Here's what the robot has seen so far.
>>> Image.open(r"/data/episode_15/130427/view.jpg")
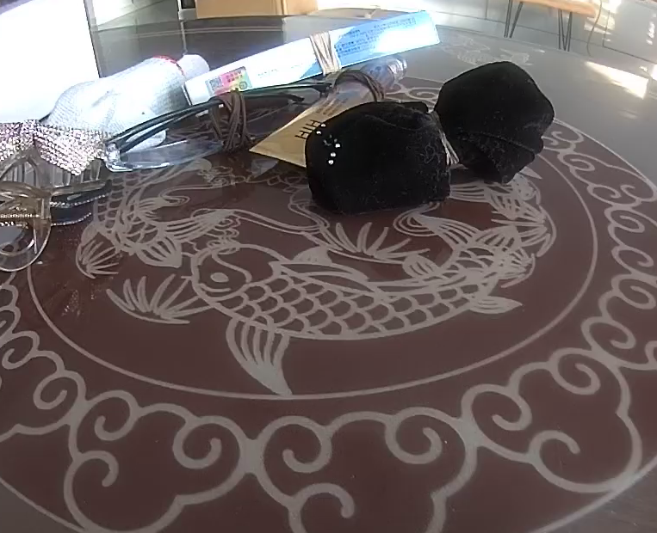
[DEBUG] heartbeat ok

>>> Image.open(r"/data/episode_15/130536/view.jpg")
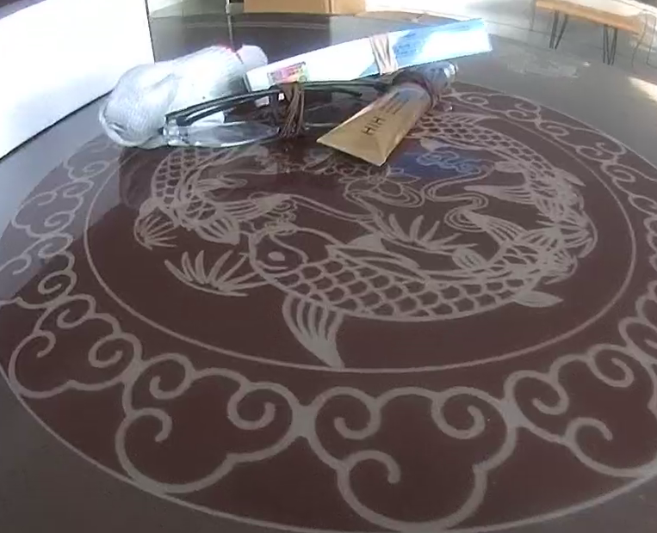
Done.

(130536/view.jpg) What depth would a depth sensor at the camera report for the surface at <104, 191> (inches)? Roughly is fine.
Approximately 10 inches.
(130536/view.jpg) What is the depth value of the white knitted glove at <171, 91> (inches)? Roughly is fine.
Close to 10 inches.
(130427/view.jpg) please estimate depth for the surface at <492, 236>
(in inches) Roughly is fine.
About 8 inches from the camera.
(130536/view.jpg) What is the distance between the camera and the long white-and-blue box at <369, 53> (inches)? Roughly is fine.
Somewhere near 11 inches.
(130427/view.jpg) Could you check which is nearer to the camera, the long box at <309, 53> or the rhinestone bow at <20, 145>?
The rhinestone bow is closer.
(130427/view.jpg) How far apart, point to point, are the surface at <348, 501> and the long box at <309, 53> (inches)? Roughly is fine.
9 inches or so.
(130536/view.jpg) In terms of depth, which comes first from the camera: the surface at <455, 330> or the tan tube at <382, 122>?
The surface at <455, 330> is closer.
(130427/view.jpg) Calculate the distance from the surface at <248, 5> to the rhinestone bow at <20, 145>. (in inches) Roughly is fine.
Somewhere around 114 inches.
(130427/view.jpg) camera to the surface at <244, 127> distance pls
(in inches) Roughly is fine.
Maybe 10 inches.
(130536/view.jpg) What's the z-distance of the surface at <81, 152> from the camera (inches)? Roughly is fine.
12 inches from the camera.
